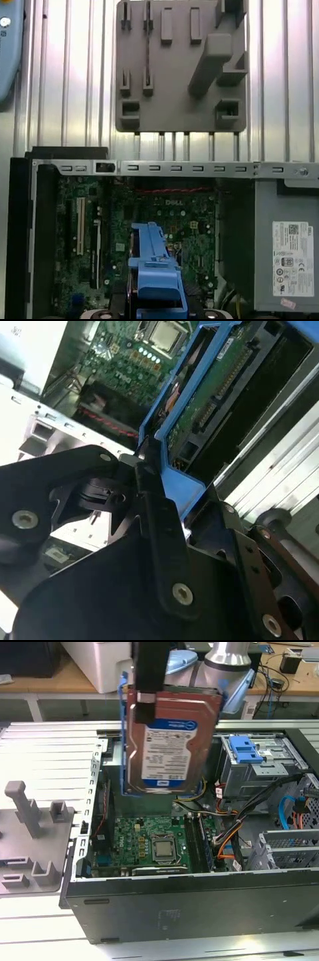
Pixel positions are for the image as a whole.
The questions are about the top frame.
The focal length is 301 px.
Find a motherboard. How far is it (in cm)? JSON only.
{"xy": [121, 237], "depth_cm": 46.0}
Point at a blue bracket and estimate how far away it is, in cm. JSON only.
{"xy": [154, 271], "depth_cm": 13.6}
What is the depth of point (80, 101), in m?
0.491
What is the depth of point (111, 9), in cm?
49.9
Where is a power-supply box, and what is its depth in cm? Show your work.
Position in the image: (290, 253)
Endpoints: (275, 311), (277, 181)
Size in the image = sqrt((277 - 275)^2 + (311 - 181)^2) = 130 px
Real size ≈ 13.6 cm
Distance from the camera = focal length * real size / size in the image = 301 * 13.6 / 130 = 31.5 cm
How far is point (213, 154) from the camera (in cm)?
47.8
